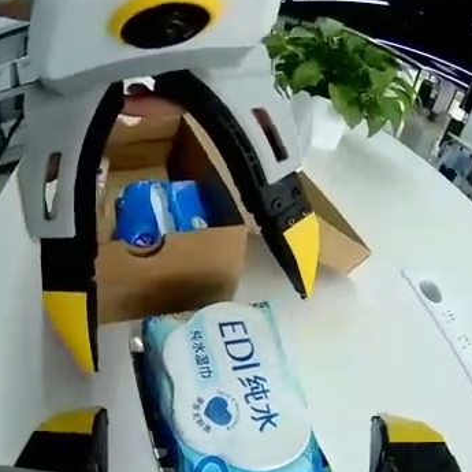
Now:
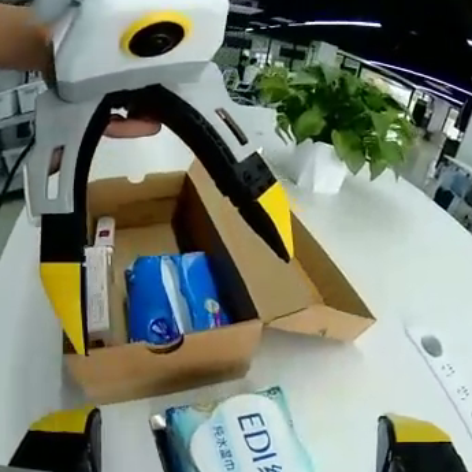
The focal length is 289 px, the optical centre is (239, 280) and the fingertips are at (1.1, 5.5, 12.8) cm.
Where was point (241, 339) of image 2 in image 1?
[225, 246]
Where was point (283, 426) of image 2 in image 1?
[270, 339]
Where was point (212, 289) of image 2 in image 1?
[200, 210]
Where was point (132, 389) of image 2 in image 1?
[112, 304]
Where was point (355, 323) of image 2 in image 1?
[349, 250]
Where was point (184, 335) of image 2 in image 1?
[165, 236]
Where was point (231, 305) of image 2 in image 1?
[218, 217]
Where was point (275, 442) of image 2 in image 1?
[259, 352]
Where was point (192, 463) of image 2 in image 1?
[163, 369]
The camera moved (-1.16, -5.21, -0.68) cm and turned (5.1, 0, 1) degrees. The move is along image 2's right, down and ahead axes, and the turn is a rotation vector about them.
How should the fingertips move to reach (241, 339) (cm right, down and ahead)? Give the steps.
Same point in image 1: (225, 246)
Lens distortion: small
With the camera's turn undone = (225, 246) rotated by (-5.1, 0, -1) degrees = (225, 272)
Parallax in y = 272 - 339 = -67 px
Pixels from centre = 272 - 280 = -8 px
Depth = (focal length * move down - pixels from centre * move ahead) / parallax = (289 * (-5.21) - (-8) * (-0.68)) / (-67) = (-1505.69 - 5.44) / (-67) = -1511.13 / (-67) = 22.6 cm
Right of the camera ≈ 0.2 cm
Down from the camera ≈ 4.8 cm
From the fingertips = (right, down, depth) - fingertips = (0.2, 4.8, 22.6) - (1.1, 5.5, 12.8) = (-0.9, -0.7, 9.8) cm
If I closed now, would that point be between the fingertips? no
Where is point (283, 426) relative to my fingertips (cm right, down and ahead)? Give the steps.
Same point in image 1: (270, 339)
Lens distortion: too large to triangulate
Estimated depth ≈ 18.8 cm
Right of the camera ≈ 3.2 cm
Down from the camera ≈ 10.5 cm
From the fingertips = (right, down, depth) - fingertips = (3.2, 10.5, 18.8) - (1.1, 5.5, 12.8) = (2.1, 5.0, 6.0) cm
If I closed now, would that point be between the fingertips? no
